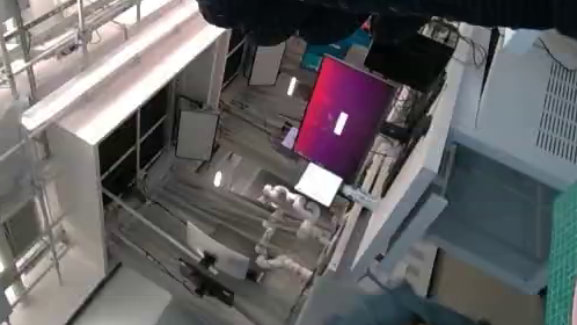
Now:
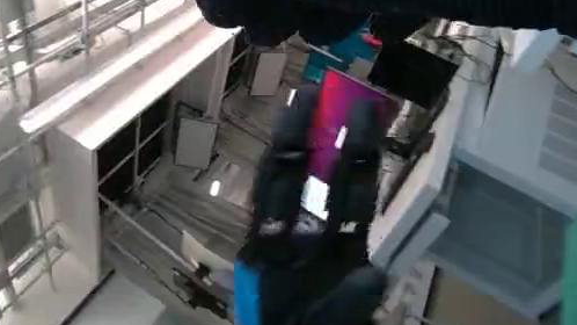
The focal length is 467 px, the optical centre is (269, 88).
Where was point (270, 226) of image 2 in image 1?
moved
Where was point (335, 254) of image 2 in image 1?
moved
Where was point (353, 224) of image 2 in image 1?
moved
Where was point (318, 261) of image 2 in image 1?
moved
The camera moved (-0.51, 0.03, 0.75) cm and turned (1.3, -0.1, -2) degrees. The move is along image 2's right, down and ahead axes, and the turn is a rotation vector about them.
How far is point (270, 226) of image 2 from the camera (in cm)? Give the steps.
In image 1: it moved, so can't triangulate
Depth by eye ≈ 19.9 cm
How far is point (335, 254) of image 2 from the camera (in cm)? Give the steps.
In image 1: it moved, so can't triangulate
Depth by eye ≈ 19.9 cm
